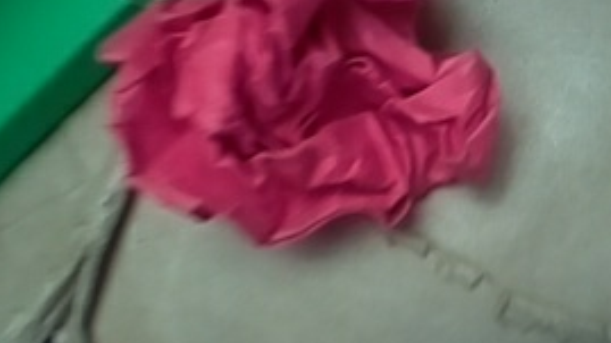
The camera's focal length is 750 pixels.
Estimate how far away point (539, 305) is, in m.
0.136
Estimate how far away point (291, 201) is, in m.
0.129
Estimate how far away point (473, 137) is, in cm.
11.7
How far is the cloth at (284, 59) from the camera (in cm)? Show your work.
True size ≈ 5.0 cm
Edges: (114, 107), (414, 23)
Apparent size = √((414 − 114)² + (107 − 23)²) = 312 px
Distance from the camera = focal length × true size / apparent size = 750 × 5.0 / 312 = 12.0 cm
